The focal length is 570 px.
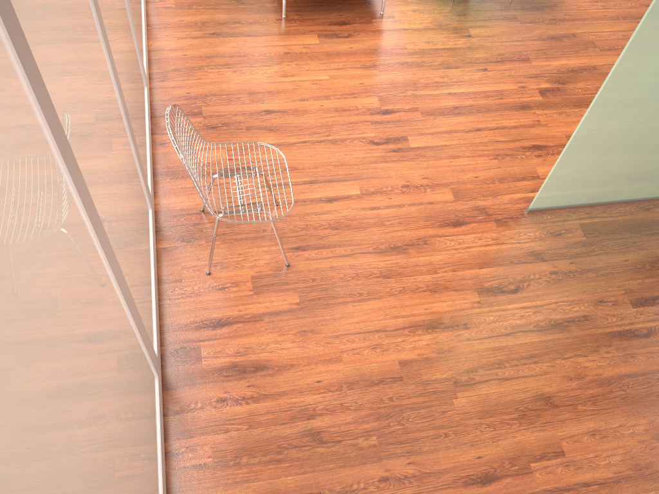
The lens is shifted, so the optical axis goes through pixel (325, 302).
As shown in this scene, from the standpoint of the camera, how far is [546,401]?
2.92 meters

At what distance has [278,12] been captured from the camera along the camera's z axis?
4.39 metres

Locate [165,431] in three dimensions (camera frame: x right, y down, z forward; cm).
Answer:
(-76, 61, 268)

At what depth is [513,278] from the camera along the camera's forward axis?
329 cm

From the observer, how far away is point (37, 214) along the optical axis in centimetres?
123

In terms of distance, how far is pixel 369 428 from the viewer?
277 cm

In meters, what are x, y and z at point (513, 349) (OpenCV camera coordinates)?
(1.01, 0.26, 3.06)

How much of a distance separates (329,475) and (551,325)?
1502 mm

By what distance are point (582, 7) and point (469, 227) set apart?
8.94 feet

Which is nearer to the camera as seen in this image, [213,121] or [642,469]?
[642,469]

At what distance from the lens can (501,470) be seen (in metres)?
2.72

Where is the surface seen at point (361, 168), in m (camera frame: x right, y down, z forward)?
(0.24, -0.86, 3.64)

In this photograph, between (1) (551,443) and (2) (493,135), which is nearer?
(1) (551,443)

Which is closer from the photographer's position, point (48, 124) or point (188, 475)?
point (48, 124)

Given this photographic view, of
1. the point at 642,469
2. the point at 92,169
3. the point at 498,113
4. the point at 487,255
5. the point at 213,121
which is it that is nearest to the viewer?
the point at 92,169

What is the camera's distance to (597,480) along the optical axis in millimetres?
2730

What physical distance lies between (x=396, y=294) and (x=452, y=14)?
274 cm

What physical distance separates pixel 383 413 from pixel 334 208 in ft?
4.30

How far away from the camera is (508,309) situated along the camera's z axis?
3.19 meters

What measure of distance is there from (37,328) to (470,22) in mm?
4437

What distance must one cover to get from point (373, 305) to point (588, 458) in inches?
51.8

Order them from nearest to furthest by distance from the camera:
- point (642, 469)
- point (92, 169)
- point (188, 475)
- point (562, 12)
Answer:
point (92, 169) < point (188, 475) < point (642, 469) < point (562, 12)

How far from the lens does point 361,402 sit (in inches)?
112
